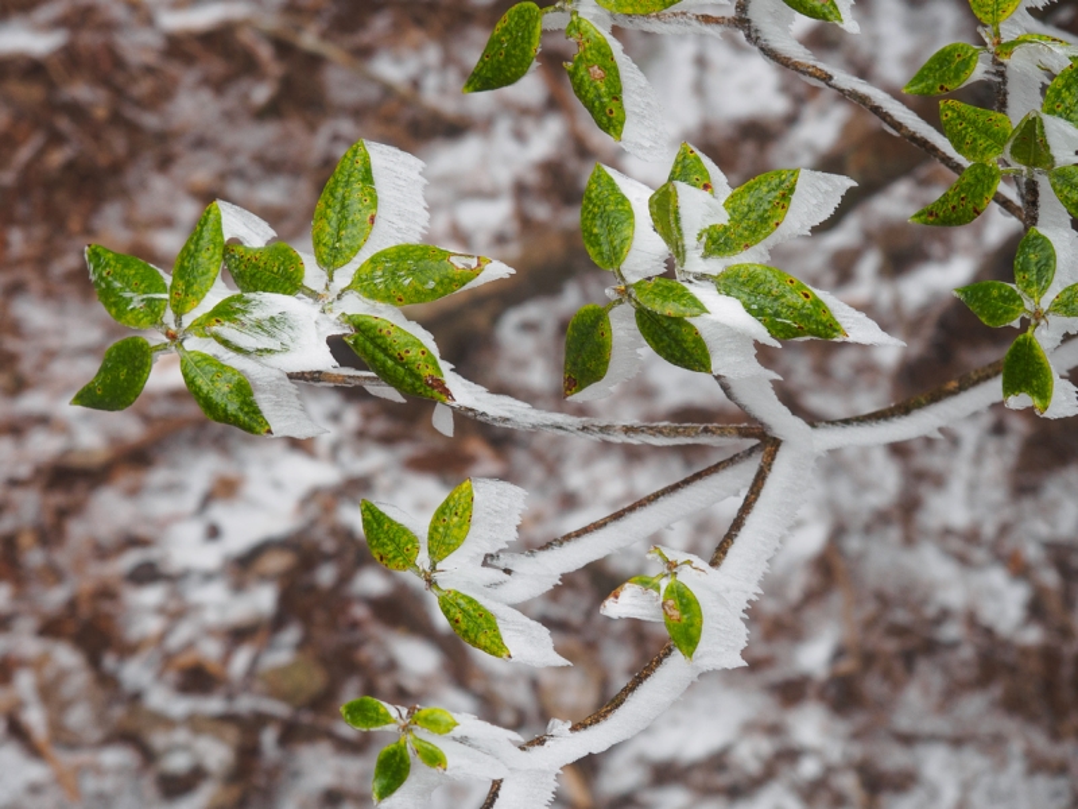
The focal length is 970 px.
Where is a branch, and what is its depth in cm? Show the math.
Position in the image: (559, 420)
Endpoints: (289, 375), (757, 440)
Apparent span = √((757 - 289)² + (440 - 375)²) = 472 px
True span ≈ 14.9 cm
Depth = focal length × true span / apparent span = 970 × 14.9 / 472 = 30.6 cm
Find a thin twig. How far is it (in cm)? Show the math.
Position in the image: (748, 500)
Endpoints: (716, 566), (778, 440)
Apparent span = √((778 - 716)² + (566 - 440)²) = 140 px
True span ≈ 4.6 cm
Depth = focal length × true span / apparent span = 970 × 4.6 / 140 = 31.9 cm
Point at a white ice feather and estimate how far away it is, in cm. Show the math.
Position in the image: (391, 206)
Endpoints: (336, 291), (408, 154)
Apparent span = √((408 - 336)² + (291 - 154)²) = 155 px
True span ≈ 4.5 cm
Depth = focal length × true span / apparent span = 970 × 4.5 / 155 = 28.2 cm
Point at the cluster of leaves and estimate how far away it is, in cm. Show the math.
Position in the image: (279, 306)
Endpoints: (73, 399), (501, 266)
Apparent span = √((501 - 73)² + (399 - 266)²) = 448 px
True span ≈ 12.5 cm
Depth = focal length × true span / apparent span = 970 × 12.5 / 448 = 27.1 cm
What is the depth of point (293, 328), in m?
0.262
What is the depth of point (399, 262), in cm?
26.6
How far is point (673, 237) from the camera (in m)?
0.261
